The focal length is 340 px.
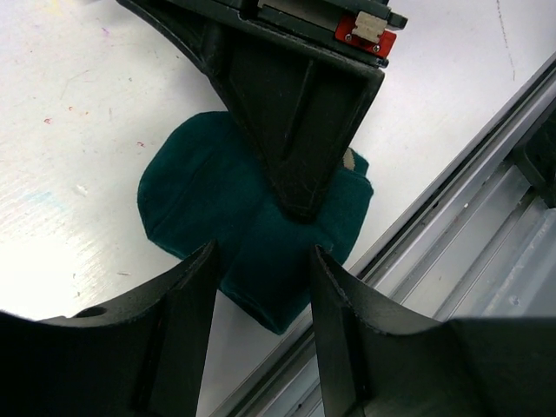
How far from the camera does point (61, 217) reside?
0.506 feet

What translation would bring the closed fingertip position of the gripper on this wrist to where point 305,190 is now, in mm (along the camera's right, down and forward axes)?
(18, -26, 1)

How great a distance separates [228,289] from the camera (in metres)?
0.15

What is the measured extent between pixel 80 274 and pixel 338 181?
0.409ft

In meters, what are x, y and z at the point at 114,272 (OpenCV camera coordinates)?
(-0.075, 0.028, 0.156)

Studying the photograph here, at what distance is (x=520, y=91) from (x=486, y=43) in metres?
0.05

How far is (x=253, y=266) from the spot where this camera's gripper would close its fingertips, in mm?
10

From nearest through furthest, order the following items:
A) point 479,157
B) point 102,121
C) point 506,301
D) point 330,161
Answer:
point 330,161 → point 102,121 → point 506,301 → point 479,157

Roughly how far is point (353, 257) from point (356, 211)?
47 millimetres

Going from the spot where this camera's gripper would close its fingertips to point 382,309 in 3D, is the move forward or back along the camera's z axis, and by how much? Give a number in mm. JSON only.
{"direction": "back", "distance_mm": 69}

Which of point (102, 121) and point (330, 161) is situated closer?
point (330, 161)

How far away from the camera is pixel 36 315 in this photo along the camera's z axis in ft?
0.47

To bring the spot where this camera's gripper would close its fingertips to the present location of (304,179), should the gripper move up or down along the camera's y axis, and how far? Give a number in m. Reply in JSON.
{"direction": "up", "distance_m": 0.031}

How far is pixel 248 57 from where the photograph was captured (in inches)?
5.07

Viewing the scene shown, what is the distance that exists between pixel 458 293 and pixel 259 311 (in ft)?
0.44

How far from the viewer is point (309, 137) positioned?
0.451ft

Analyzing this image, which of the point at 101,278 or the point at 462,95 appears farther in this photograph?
the point at 462,95

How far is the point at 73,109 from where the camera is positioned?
0.544 ft

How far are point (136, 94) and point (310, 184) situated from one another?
105 millimetres

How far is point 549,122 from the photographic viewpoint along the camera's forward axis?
262mm

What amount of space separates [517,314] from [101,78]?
28.4 centimetres

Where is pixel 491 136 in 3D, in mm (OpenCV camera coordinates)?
(163, -56, 256)

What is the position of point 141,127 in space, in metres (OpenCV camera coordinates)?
(-0.070, -0.043, 0.174)

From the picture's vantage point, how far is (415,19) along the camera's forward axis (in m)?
0.26

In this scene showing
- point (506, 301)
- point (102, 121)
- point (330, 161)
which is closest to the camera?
point (330, 161)

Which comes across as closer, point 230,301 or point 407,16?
point 230,301

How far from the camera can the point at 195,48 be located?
126 millimetres
